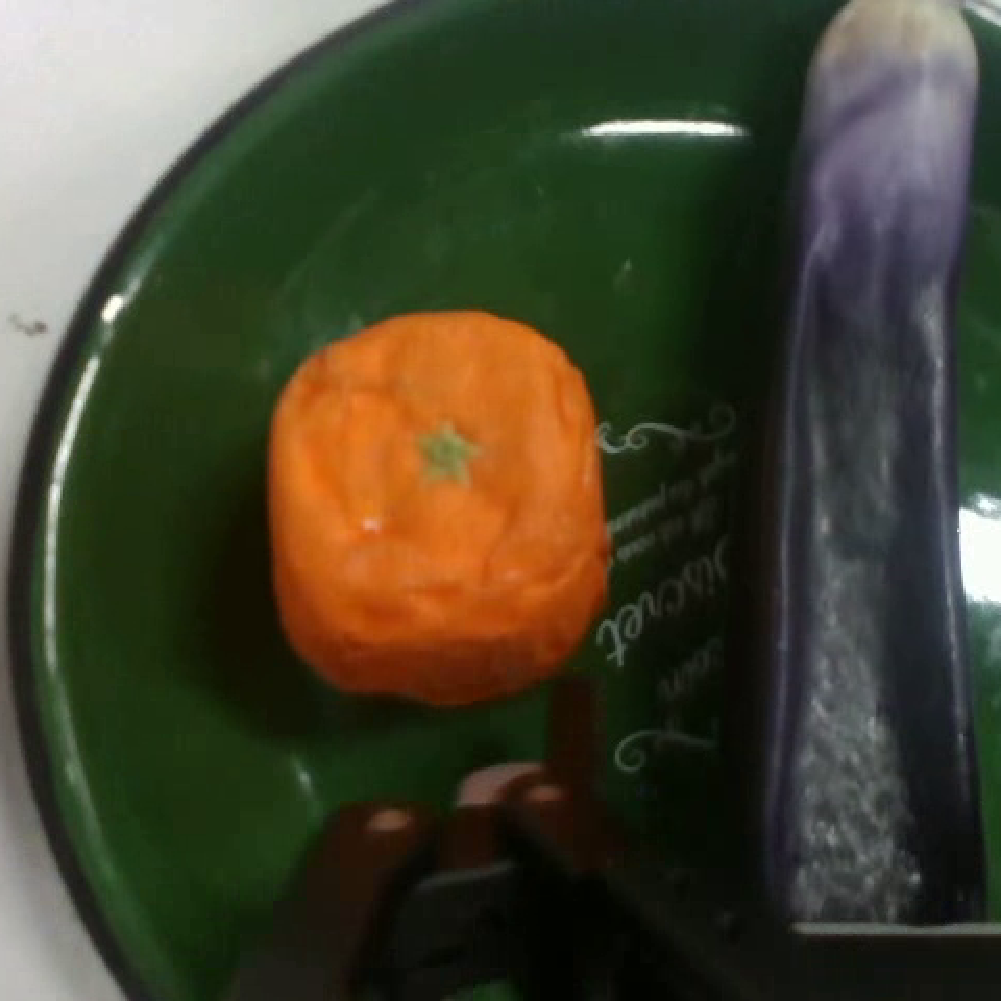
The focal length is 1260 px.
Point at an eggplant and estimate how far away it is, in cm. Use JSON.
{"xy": [881, 524], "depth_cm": 20.2}
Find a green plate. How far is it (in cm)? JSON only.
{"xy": [188, 833], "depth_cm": 20.1}
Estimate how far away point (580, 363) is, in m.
0.236
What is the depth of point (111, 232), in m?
0.232
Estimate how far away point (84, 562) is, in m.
0.196
